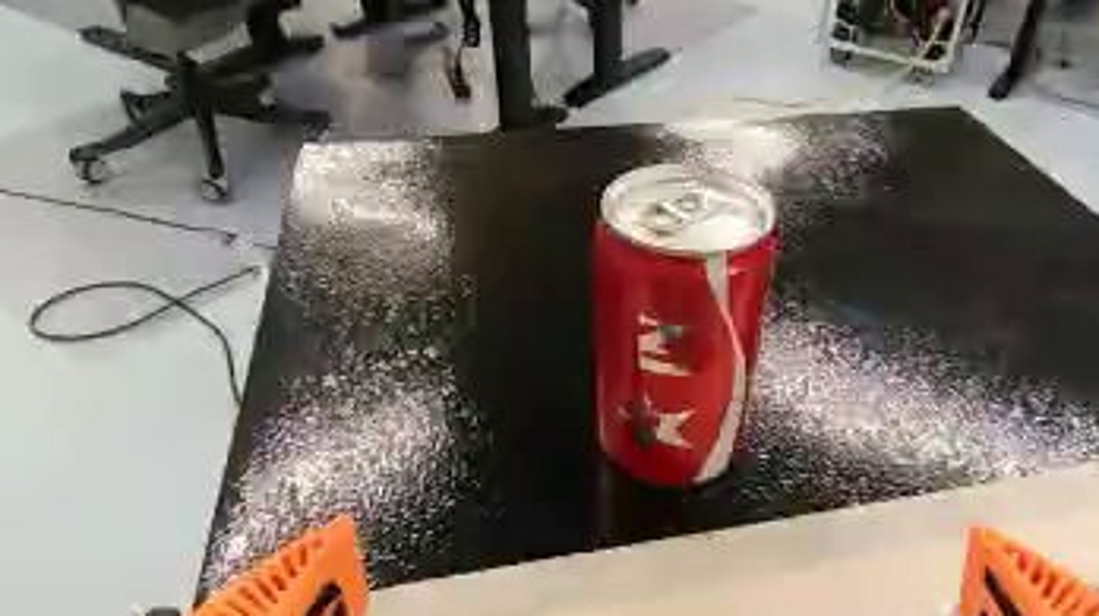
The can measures 2 inches across.
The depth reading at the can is 9 inches.
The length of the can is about 5 inches.
